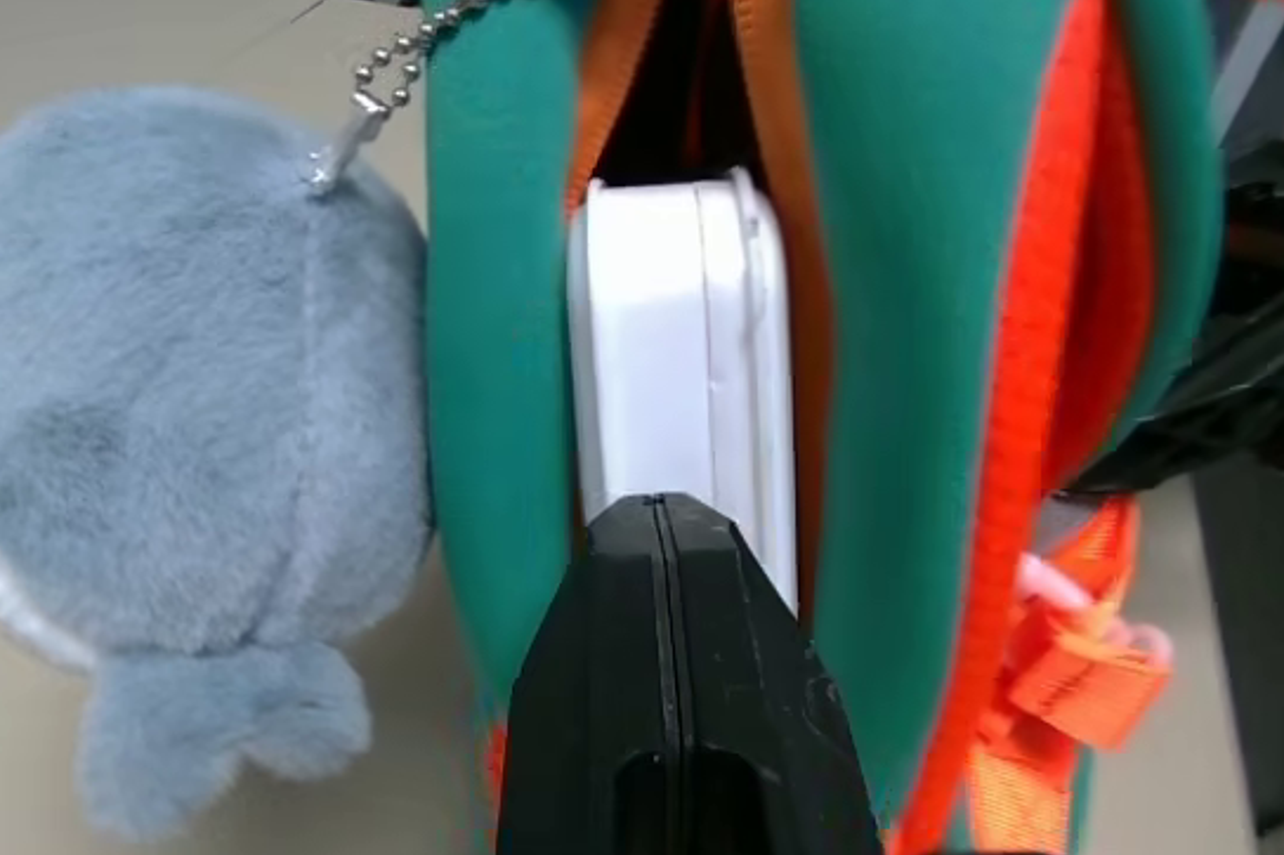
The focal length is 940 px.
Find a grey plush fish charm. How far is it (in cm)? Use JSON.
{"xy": [138, 513], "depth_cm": 12.0}
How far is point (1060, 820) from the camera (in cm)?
19.2
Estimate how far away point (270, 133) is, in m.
0.13
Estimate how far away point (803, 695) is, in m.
0.08
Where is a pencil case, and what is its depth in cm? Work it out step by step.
Pixel: (683, 348)
Endpoints: (574, 399), (789, 389)
Apparent span = sqrt((789 - 574)^2 + (399 - 389)^2) = 215 px
True span ≈ 2.9 cm
Depth = focal length * true span / apparent span = 940 * 2.9 / 215 = 12.7 cm
